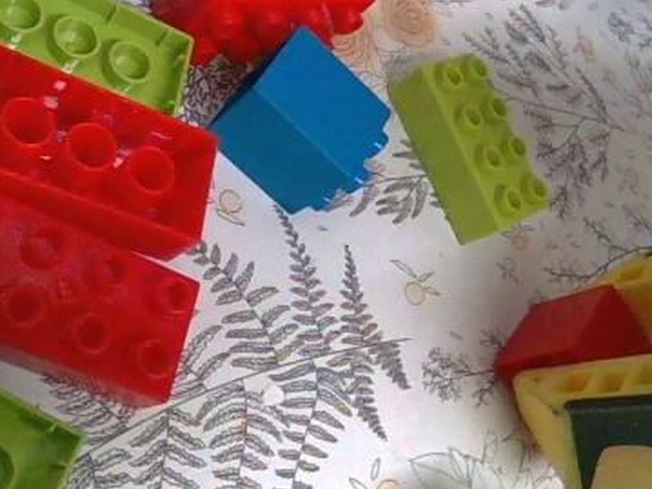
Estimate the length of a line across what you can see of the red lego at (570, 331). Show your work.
Real size ≈ 4.6 cm
Edge pixels: (504, 346), (637, 317)
Apparent size = √((637 - 504)² + (346 - 317)²) = 136 px
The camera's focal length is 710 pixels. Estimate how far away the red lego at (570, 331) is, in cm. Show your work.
Depth = focal length · real size / apparent size = 710 · 4.6 / 136 = 24.0 cm
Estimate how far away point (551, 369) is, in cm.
22.7
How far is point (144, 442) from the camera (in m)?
0.179
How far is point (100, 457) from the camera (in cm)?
17.2
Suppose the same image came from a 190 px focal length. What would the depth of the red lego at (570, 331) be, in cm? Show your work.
Depth = focal length · real size / apparent size = 190 · 4.6 / 136 = 6.4 cm
